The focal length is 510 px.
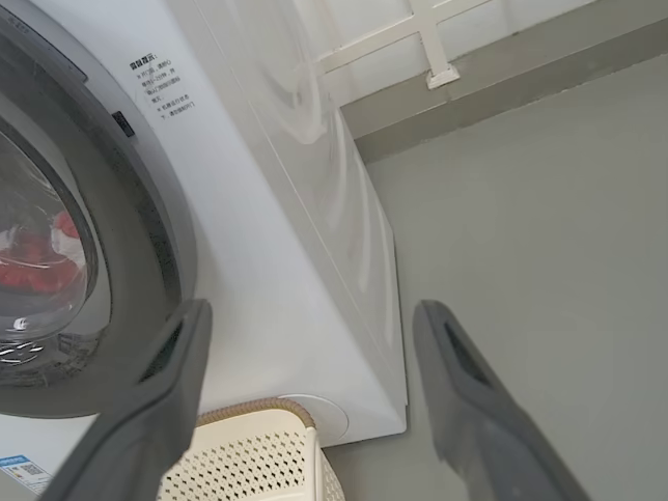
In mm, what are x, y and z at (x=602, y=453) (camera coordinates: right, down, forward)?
(254, 194, 509)

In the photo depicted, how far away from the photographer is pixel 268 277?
0.463m

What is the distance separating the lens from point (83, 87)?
0.329 meters

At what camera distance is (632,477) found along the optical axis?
1.582ft

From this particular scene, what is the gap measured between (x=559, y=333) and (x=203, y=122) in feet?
1.603

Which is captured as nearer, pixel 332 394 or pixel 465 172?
pixel 332 394

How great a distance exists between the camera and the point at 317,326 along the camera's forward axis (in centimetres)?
49.6

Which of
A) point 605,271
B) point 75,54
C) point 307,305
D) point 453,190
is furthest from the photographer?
point 453,190

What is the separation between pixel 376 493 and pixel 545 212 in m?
0.495

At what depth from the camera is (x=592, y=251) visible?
0.710 meters

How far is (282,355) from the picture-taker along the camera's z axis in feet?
1.724

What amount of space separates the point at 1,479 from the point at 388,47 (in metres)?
1.158

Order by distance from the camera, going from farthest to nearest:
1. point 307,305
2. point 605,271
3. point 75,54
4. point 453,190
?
point 453,190 > point 605,271 > point 307,305 > point 75,54

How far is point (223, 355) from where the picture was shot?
0.530 metres

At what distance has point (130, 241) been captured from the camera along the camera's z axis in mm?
385

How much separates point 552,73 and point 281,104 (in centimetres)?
80.2

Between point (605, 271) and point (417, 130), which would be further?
point (417, 130)

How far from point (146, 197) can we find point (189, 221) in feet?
0.216

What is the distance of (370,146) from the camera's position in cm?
113.6

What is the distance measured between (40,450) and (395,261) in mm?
599

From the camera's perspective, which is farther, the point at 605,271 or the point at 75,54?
the point at 605,271

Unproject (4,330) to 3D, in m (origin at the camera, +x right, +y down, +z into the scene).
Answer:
(-0.363, 0.089, 0.532)

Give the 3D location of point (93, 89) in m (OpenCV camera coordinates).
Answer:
(-0.168, -0.112, 0.338)
